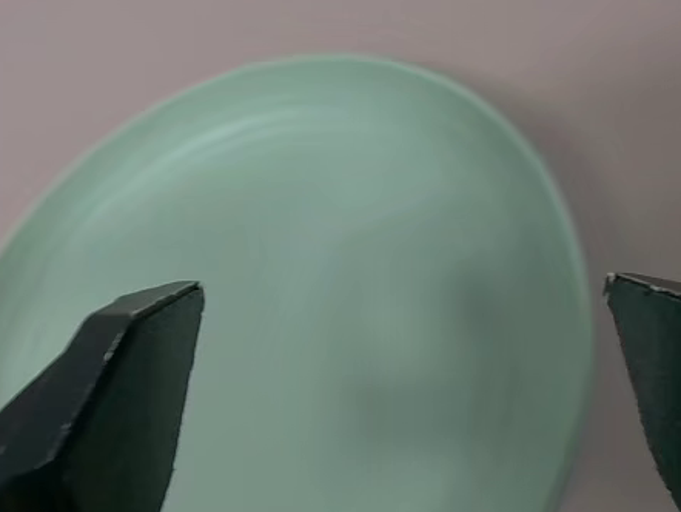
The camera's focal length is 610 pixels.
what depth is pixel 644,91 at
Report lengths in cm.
It's about 17.1 cm away.
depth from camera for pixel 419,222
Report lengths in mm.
174 mm from the camera.
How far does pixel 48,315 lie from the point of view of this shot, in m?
I'd estimate 0.207 m.
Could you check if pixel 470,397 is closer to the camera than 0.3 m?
yes
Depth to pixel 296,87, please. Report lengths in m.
I'd say 0.210 m.
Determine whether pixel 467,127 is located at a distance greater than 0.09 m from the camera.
yes
